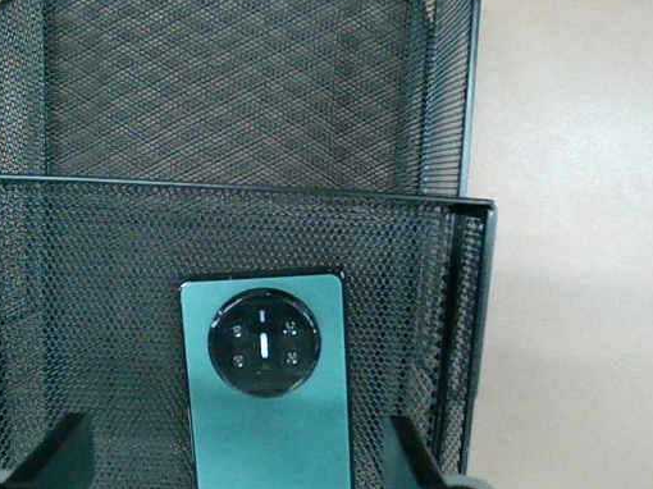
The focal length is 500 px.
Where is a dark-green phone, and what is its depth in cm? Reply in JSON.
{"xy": [266, 425], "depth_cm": 21.3}
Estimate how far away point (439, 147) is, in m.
0.244
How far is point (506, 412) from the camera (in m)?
0.355
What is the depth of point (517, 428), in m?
0.357
